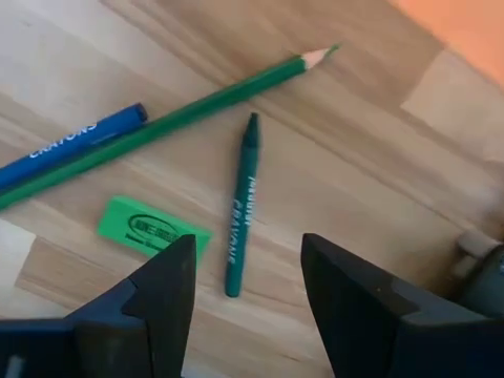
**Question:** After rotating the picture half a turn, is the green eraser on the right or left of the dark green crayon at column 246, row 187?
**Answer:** Right

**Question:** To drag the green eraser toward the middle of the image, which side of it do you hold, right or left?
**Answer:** Right

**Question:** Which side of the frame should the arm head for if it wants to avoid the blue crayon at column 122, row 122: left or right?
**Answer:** Right

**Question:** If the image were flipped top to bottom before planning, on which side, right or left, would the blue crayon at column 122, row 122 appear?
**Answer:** Left

